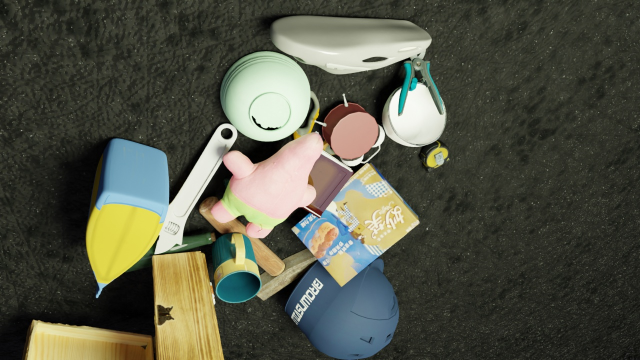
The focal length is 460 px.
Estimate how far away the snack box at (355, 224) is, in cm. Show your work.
Endpoints: (316, 259), (396, 190)
Real span ≈ 21.0 cm
Span in the image = sqrt((396 - 316)^2 + (259 - 190)^2) = 106 px
Depth = focal length * real span / span in the image = 460 * 21.0 / 106 = 91.1 cm
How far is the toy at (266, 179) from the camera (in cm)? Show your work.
Endpoints: (218, 200), (313, 200)
Real span ≈ 16.3 cm
Span in the image = 313 - 218 = 95 px
Depth = focal length * real span / span in the image = 460 * 16.3 / 95 = 78.9 cm
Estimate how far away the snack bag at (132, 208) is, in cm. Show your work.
Endpoints: (122, 138), (97, 297)
Real span ≈ 25.7 cm
Span in the image = sqrt((122 - 97)^2 + (297 - 138)^2) = 161 px
Depth = focal length * real span / span in the image = 460 * 25.7 / 161 = 73.4 cm
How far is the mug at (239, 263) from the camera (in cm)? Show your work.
Endpoints: (233, 232), (239, 302)
Real span ≈ 13.1 cm
Span in the image = sqrt((239 - 233)^2 + (302 - 232)^2) = 70 px
Depth = focal length * real span / span in the image = 460 * 13.1 / 70 = 86.1 cm
